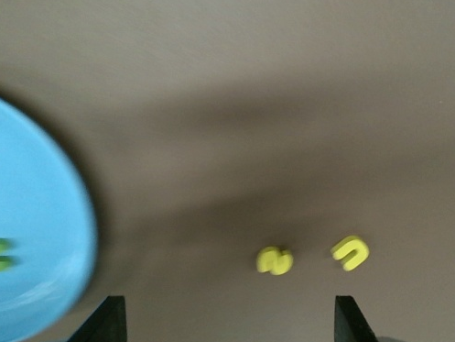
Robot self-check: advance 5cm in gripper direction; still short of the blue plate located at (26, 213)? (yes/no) Yes
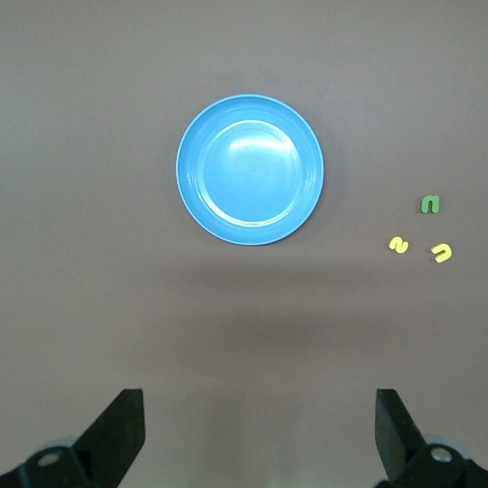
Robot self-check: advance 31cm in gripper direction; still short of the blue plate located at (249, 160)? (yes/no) Yes
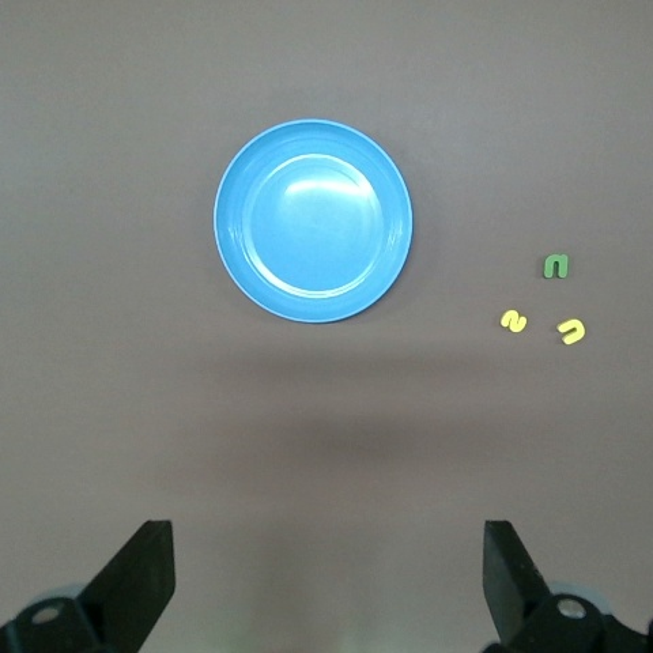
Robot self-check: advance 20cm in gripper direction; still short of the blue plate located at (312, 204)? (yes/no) Yes
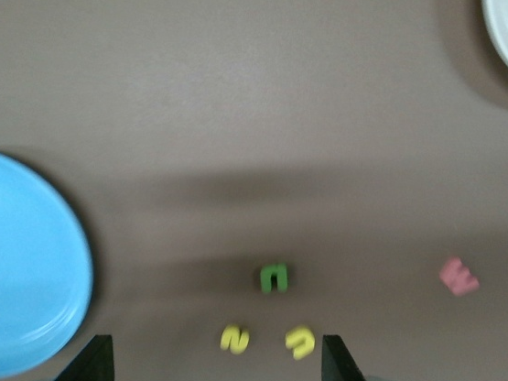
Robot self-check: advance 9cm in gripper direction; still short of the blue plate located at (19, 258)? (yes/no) Yes
